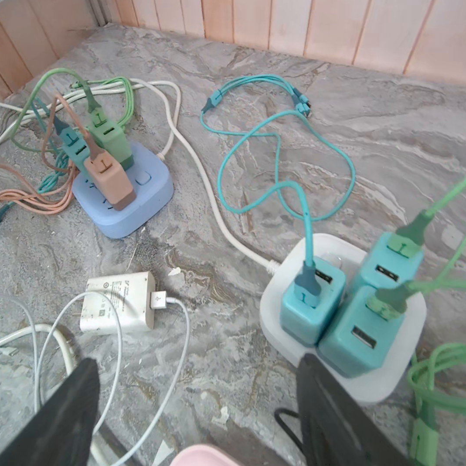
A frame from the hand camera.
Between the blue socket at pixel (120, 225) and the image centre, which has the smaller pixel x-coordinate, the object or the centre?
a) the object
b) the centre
a

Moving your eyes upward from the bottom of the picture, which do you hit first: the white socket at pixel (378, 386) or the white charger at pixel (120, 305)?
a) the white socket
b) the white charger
a

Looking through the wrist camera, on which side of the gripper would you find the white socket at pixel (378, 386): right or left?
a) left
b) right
b

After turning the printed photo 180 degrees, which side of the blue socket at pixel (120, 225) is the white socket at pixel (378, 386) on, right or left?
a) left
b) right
a

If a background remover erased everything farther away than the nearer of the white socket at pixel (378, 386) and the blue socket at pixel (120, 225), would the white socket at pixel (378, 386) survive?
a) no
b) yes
b

